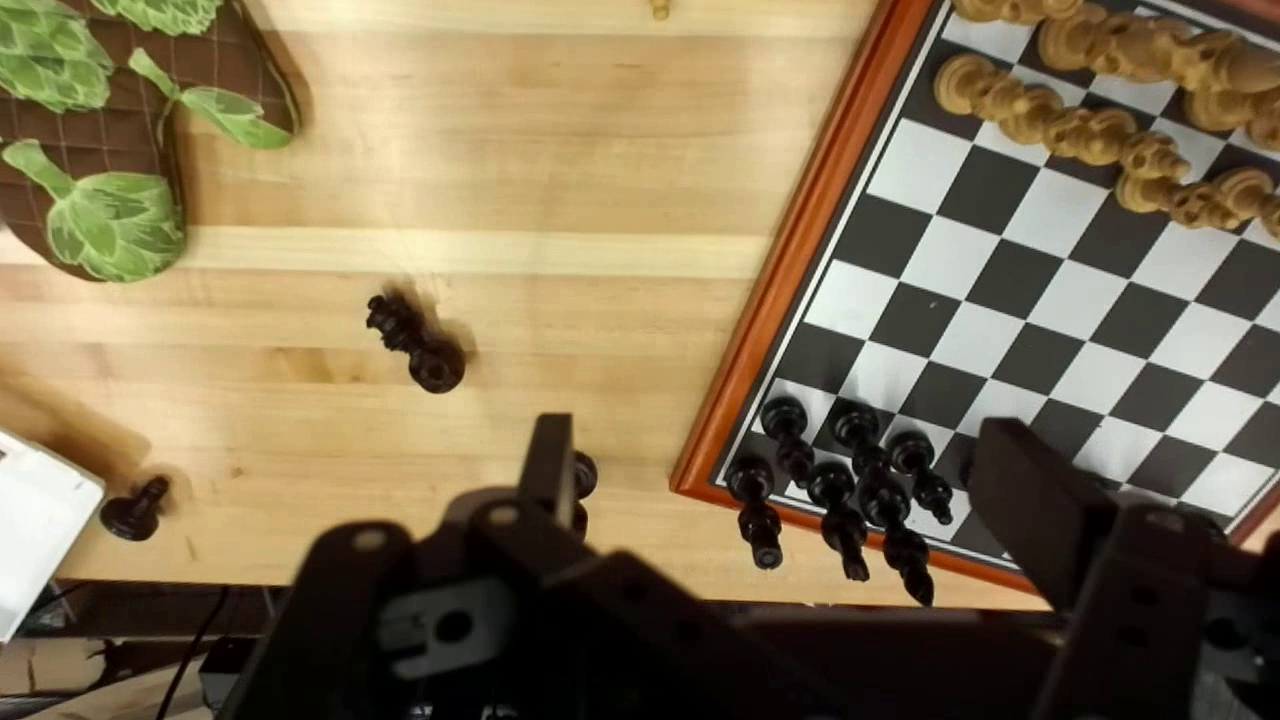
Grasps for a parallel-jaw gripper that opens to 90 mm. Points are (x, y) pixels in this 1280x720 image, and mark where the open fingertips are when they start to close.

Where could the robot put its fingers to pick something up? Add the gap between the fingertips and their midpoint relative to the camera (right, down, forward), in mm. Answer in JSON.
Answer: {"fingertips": [[397, 358], [442, 313]], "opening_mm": 45, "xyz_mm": [-136, -15, 450]}

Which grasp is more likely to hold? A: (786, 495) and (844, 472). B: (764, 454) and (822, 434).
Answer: B

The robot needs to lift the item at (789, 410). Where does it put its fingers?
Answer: [[756, 448], [825, 432]]

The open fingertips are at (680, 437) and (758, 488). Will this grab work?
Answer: No

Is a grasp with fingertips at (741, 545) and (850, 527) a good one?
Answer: No

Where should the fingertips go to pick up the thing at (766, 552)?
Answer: [[705, 533], [813, 509]]

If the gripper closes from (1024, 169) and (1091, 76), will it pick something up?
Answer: No

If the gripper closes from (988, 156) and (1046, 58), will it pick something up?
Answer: No

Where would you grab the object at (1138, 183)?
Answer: [[1110, 231], [1194, 130]]

